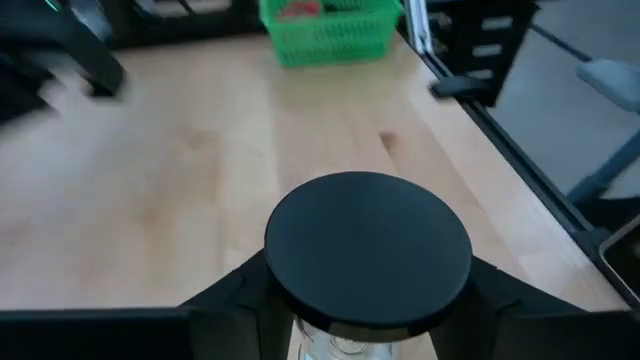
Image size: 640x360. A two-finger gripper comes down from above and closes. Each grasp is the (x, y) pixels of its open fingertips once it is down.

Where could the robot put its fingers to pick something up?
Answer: [[449, 72], [467, 107]]

